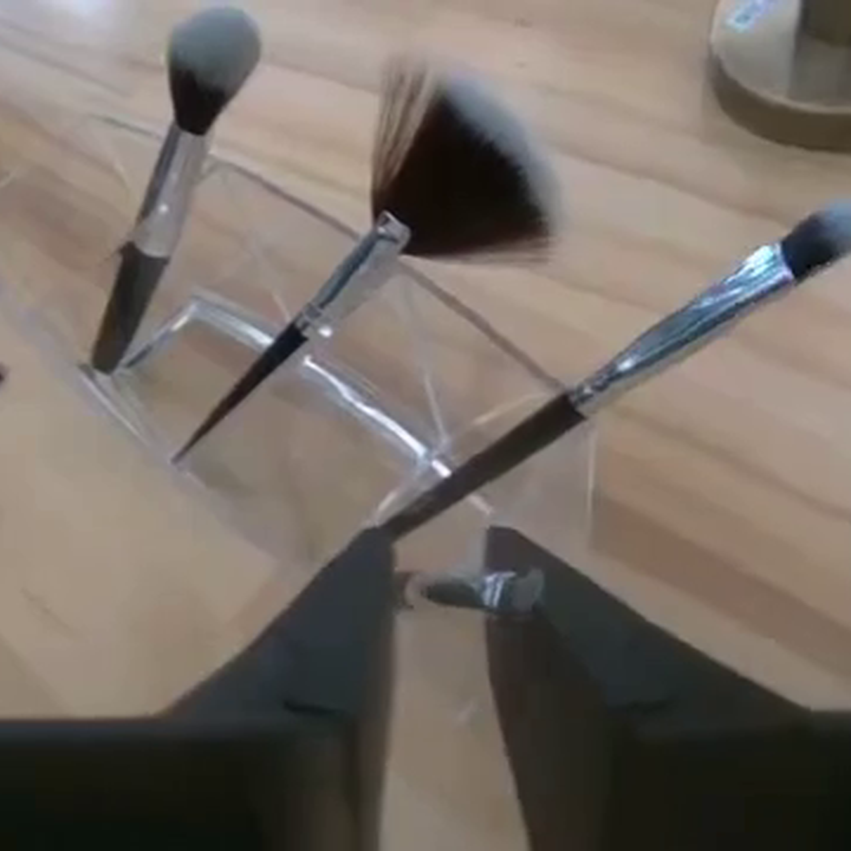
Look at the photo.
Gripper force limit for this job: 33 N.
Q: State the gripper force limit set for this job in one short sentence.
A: The gripper force limit is 33 N.
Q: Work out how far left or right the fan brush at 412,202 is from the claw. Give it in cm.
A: 0.3 cm left.
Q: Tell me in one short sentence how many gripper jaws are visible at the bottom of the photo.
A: There are two gripper jaws visible.
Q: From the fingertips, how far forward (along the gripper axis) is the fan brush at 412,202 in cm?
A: 5.3 cm.
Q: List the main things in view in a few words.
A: Makeup brushes, clear holder, wooden surface, round base, gripper jaws
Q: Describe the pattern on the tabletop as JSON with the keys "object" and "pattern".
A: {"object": "tabletop", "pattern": "wood grain"}
